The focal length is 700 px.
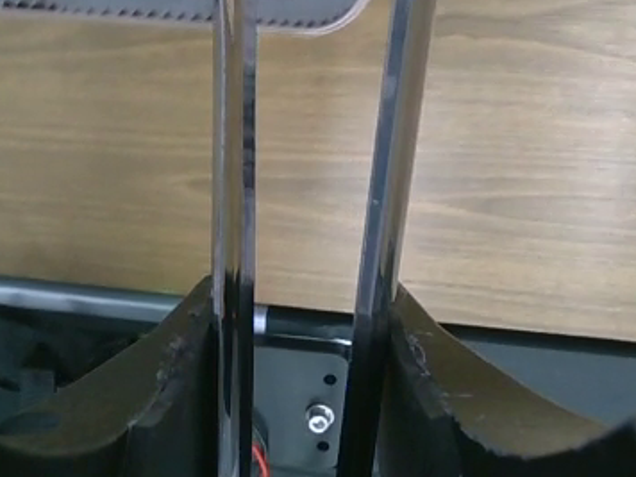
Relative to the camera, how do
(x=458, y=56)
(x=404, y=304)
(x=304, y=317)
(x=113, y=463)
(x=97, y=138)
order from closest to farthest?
(x=113, y=463), (x=404, y=304), (x=458, y=56), (x=97, y=138), (x=304, y=317)

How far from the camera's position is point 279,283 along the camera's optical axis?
0.328m

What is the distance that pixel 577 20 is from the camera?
0.272m

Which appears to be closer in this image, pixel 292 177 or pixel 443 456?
pixel 443 456

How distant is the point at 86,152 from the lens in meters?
0.307

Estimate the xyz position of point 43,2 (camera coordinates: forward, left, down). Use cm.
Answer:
(25.0, 10.1, -8.7)

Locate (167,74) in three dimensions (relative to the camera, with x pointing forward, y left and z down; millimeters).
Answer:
(291, 64, -70)

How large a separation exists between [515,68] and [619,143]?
55mm

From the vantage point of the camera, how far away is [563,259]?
0.314 metres

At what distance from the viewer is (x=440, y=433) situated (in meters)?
0.072

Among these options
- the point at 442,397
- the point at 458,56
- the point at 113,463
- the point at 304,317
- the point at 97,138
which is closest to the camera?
the point at 113,463

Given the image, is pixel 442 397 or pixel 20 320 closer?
pixel 442 397

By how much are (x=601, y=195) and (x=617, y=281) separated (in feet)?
0.141

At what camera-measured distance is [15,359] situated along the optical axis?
350 mm

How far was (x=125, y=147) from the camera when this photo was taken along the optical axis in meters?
0.306

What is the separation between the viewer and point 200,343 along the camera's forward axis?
10.5 centimetres

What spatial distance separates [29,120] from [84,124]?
0.025 meters

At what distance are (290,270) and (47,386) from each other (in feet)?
0.463

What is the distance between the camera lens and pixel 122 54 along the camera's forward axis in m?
0.289

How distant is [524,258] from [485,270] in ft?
0.060

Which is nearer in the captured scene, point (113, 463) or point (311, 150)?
point (113, 463)

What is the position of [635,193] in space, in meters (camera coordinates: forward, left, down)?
(0.300, -0.136, -0.019)

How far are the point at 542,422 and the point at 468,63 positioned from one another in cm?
22.9
